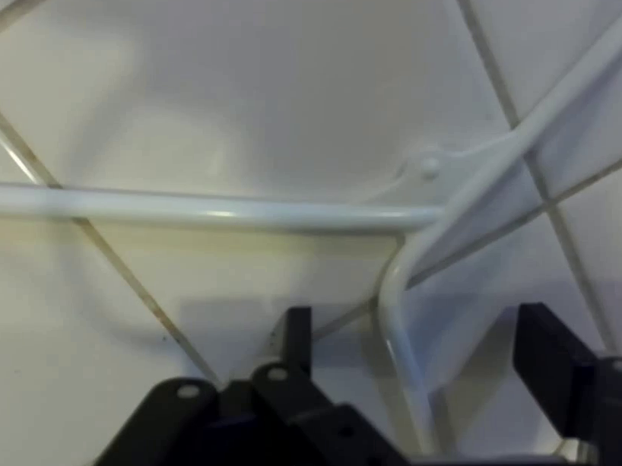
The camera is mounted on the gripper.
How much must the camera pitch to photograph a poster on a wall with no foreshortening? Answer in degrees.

70 deg.

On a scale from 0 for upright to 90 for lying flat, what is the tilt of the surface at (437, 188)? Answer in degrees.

84 deg.

